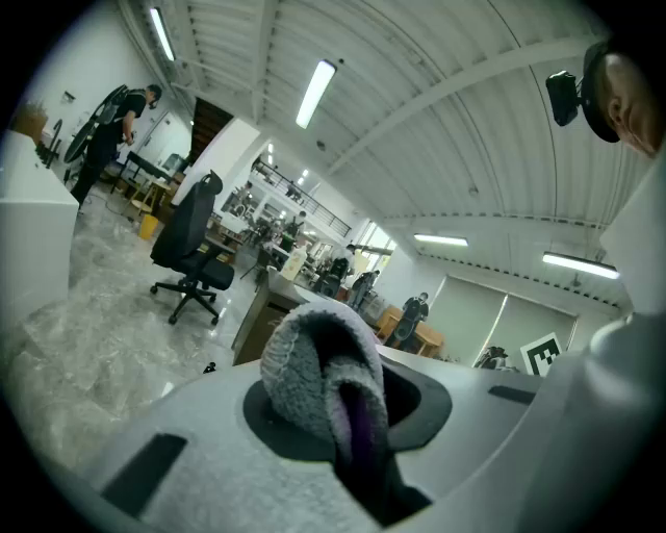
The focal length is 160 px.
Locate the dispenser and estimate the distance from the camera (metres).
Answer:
(293, 262), 1.113 metres

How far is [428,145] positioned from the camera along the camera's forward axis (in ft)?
5.085

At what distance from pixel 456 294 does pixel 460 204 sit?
2.823 meters

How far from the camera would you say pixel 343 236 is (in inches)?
238.35

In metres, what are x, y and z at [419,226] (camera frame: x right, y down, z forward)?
(1.793, -0.908, 3.235)

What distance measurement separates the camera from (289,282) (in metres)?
1.090

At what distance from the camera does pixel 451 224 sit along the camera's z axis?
2499mm

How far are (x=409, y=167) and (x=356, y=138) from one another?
0.959 m

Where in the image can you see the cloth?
[318, 370]

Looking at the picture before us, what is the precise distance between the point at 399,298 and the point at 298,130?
534.6 centimetres

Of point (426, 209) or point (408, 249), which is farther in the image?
point (408, 249)

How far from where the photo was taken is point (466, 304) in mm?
3498

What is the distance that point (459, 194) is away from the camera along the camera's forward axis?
1.939m

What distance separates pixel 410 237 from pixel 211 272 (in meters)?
4.691

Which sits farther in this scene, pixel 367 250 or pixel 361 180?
pixel 367 250

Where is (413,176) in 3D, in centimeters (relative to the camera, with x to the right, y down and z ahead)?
(121.3, -148.4, 223.2)

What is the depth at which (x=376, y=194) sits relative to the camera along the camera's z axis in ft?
11.060

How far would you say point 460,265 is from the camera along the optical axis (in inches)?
151.99

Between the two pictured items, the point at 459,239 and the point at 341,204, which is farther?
the point at 341,204
